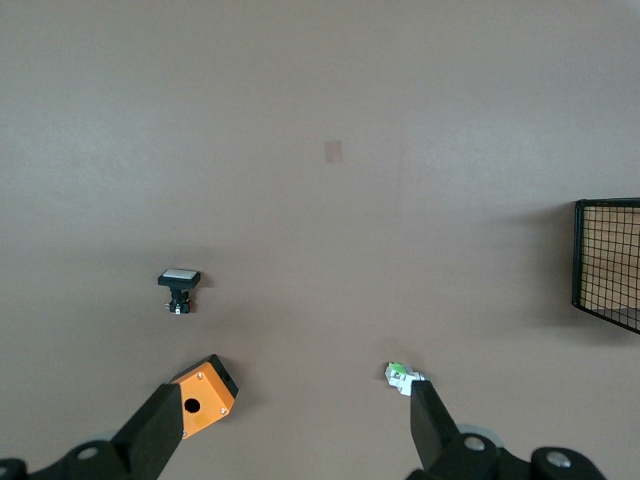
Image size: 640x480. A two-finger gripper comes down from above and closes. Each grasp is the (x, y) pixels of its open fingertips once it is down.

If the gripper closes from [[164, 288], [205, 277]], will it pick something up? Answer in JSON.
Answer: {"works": true}

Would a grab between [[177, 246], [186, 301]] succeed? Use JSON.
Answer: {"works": false, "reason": "slips"}

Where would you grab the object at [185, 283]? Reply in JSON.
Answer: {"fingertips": [[152, 283], [212, 281]]}

